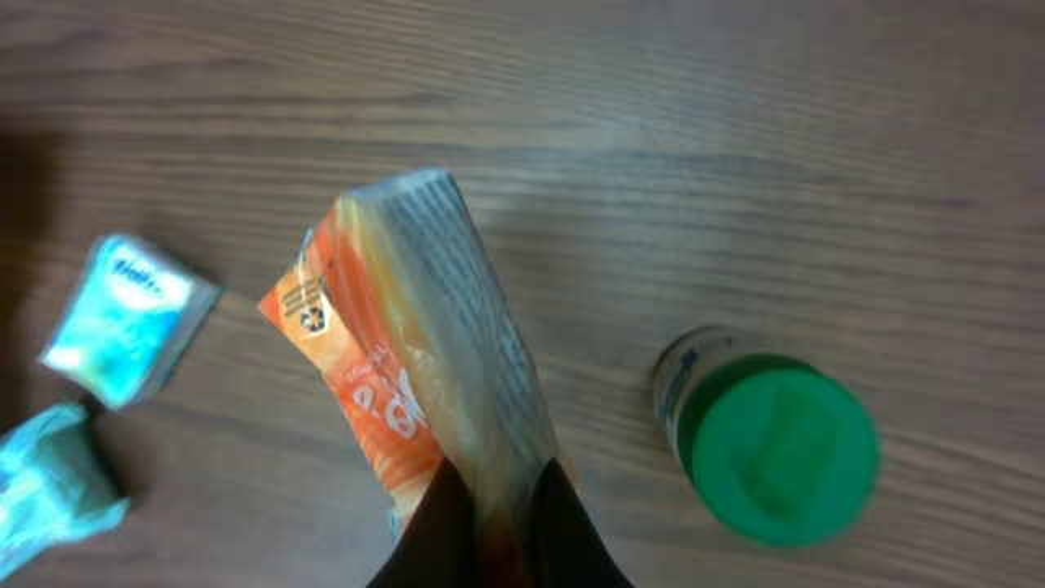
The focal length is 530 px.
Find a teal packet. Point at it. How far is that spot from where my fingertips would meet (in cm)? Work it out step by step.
Where the fingertips would meet: pixel (516, 486), depth ~ 9.5 cm
Teal packet: pixel (142, 302), depth ~ 26.0 cm
Forward = object depth - fingertip depth = 26.0 - 9.5 = 16.5 cm
Right of the fingertips ~ -18.6 cm
Down from the fingertips ~ -2.9 cm
Straight-line distance = sqrt(forward**2 + right**2 + down**2) = sqrt(16.5**2 + (-18.6)**2 + (-2.9)**2) = 25.0 cm
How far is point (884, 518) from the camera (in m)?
0.269
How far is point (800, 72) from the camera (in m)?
0.254
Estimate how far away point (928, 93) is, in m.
0.250
